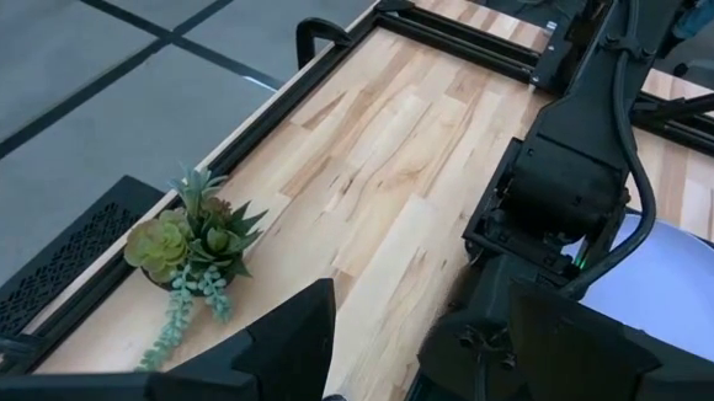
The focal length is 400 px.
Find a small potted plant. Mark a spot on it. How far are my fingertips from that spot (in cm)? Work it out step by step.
Where the fingertips would meet: pixel (419, 295), depth ≈ 11.0 cm
Small potted plant: pixel (186, 246), depth ≈ 39.1 cm
Ahead = object depth − fingertip depth = 39.1 − 11.0 = 28.1 cm
Right of the fingertips ≈ -20.3 cm
Down from the fingertips ≈ 0.2 cm
Total distance = √(ahead² + right² + down²) = √(28.1² + (-20.3)² + 0.2²) = 34.7 cm
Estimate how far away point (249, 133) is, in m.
0.56
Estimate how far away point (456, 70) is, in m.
0.71
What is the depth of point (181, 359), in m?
0.41
